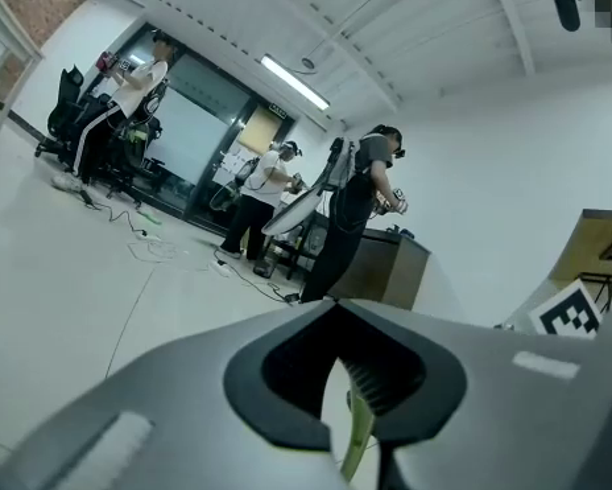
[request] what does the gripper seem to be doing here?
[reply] holding a thin green object
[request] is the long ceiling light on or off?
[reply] the long ceiling light is on.
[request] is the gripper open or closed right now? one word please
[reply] closed
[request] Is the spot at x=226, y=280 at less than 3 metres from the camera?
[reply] yes
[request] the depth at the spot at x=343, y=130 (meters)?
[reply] 3.29
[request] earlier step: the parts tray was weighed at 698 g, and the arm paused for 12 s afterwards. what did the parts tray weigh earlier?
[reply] the parts tray weighed 698 g.
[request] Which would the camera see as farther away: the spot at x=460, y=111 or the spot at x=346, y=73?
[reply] spot at x=346, y=73
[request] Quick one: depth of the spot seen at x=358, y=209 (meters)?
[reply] 1.20
